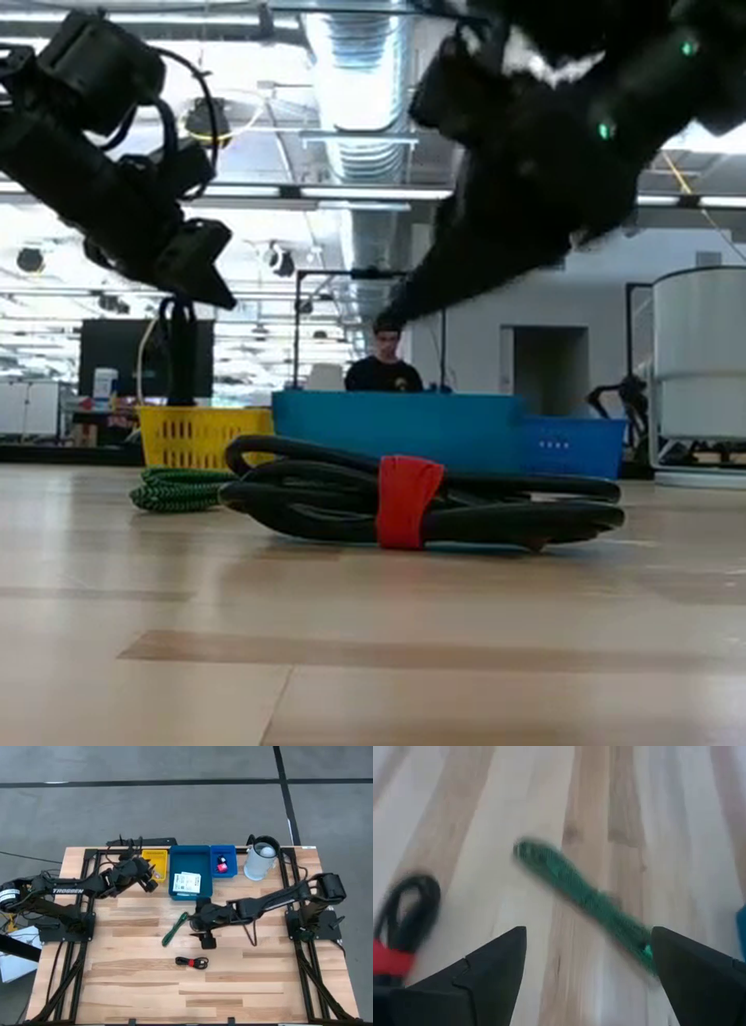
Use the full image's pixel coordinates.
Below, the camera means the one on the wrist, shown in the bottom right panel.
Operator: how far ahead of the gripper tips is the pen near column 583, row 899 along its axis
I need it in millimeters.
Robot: The pen near column 583, row 899 is 99 mm ahead.
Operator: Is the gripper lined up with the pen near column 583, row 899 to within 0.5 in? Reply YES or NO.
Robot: NO.
